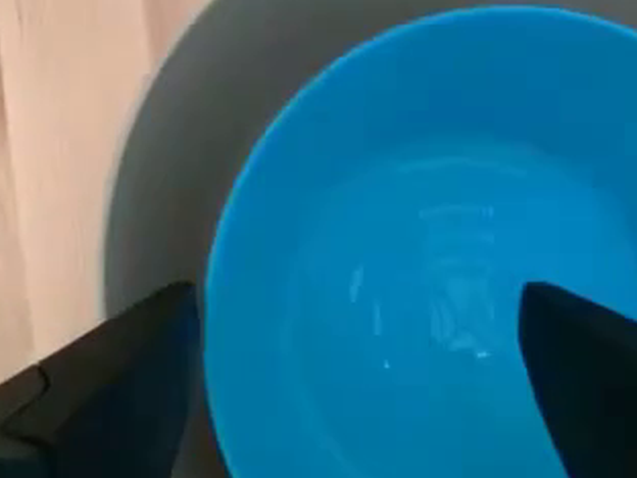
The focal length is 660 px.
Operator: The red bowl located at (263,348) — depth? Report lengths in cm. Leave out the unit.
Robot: not in this picture
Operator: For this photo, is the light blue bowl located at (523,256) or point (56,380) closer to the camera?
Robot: point (56,380)
